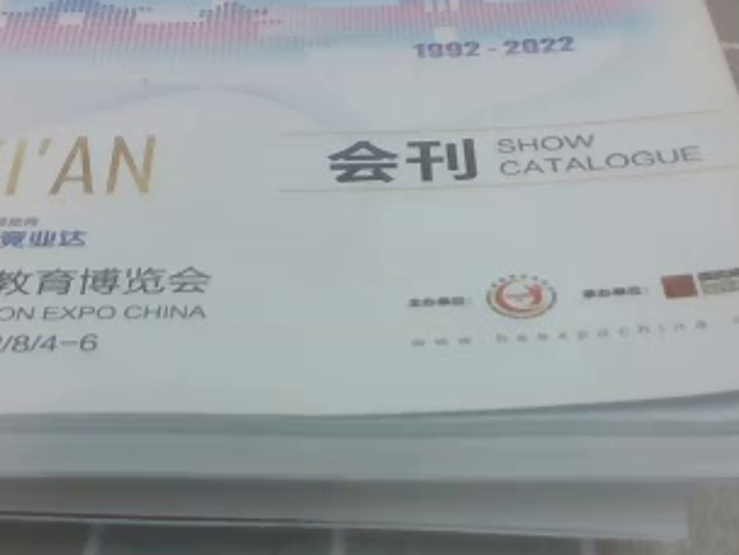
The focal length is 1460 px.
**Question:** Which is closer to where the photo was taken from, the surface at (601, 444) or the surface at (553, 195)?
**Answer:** surface at (601, 444)

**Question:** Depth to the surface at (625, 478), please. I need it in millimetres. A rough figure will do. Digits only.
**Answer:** 237

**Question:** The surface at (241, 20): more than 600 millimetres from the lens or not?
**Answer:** No.

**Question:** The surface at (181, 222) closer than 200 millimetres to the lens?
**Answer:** No.

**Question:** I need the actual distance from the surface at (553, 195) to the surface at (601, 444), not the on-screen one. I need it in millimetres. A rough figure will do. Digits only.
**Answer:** 56

